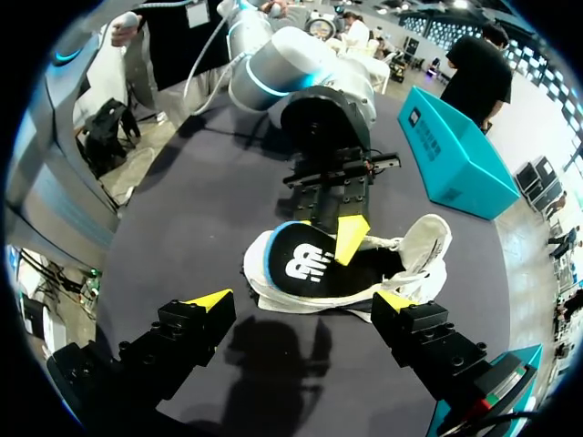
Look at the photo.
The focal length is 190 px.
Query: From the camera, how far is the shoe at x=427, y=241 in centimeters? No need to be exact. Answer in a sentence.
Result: The camera sees the shoe at x=427, y=241 at a depth of 15 cm.
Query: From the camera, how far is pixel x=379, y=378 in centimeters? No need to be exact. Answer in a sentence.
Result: The camera sees pixel x=379, y=378 at a depth of 20 cm.
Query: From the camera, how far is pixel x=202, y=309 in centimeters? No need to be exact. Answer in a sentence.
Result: The camera sees pixel x=202, y=309 at a depth of 7 cm.
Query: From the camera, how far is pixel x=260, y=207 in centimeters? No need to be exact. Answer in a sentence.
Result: The camera sees pixel x=260, y=207 at a depth of 30 cm.
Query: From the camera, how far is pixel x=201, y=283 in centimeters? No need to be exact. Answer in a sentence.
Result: The camera sees pixel x=201, y=283 at a depth of 24 cm.
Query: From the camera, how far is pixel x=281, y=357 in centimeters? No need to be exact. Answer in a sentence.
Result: The camera sees pixel x=281, y=357 at a depth of 20 cm.
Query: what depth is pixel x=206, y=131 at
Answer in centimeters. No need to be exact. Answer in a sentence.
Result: The depth of pixel x=206, y=131 is 39 cm.
